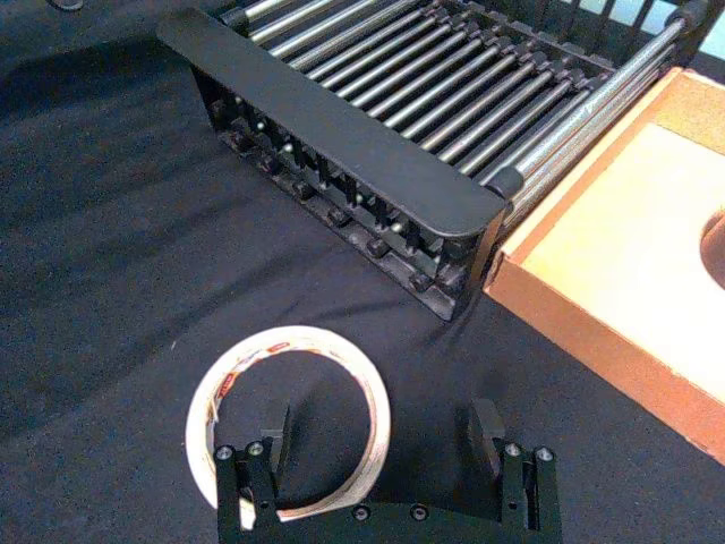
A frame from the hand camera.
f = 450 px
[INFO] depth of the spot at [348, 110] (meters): 0.199
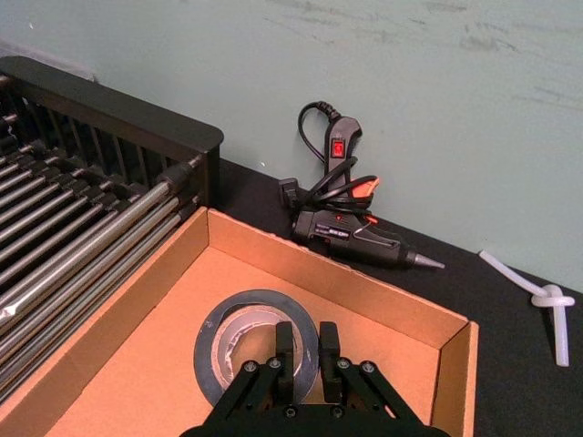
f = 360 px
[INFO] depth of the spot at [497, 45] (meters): 0.219
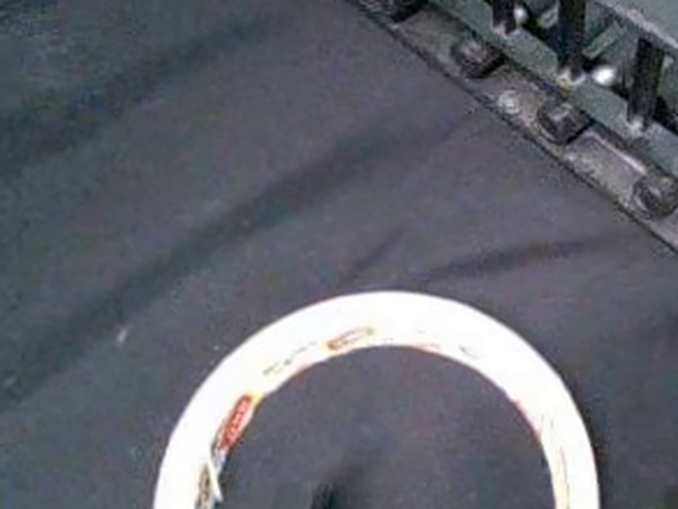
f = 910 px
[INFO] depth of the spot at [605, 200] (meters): 0.226
